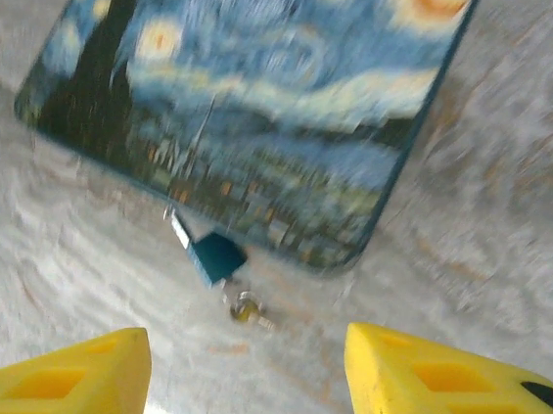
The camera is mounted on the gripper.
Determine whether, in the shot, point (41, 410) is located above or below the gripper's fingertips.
Below.

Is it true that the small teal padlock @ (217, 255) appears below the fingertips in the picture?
No.

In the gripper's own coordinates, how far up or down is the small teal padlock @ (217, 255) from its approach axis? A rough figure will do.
4cm down.

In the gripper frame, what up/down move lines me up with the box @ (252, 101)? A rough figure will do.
4cm up.

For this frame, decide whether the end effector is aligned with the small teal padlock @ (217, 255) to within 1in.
No.

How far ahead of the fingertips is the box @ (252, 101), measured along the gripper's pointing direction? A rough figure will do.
Roughly 8cm.

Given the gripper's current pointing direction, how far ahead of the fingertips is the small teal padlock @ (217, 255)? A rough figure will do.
Roughly 10cm.

